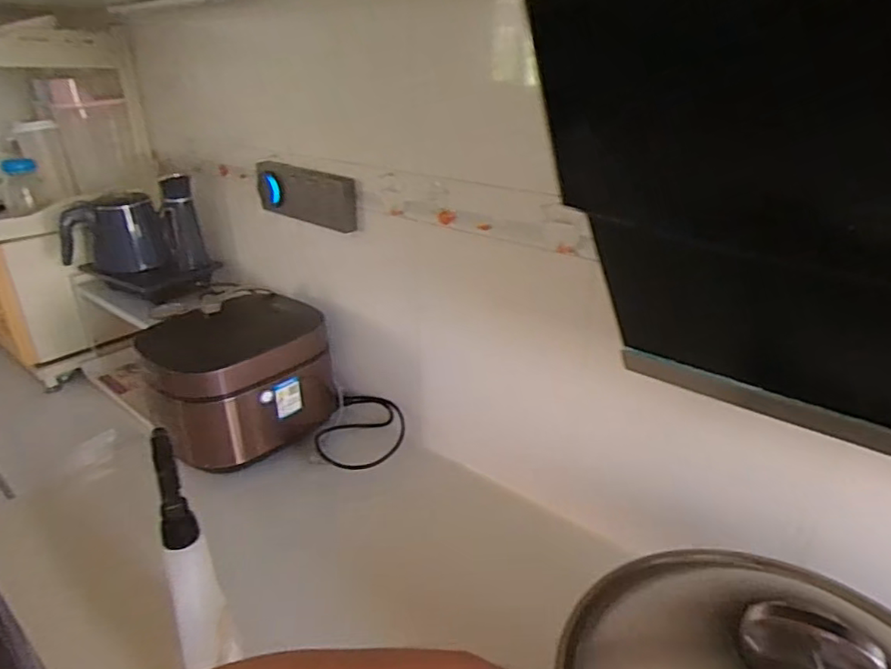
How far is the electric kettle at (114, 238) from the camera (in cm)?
127.7
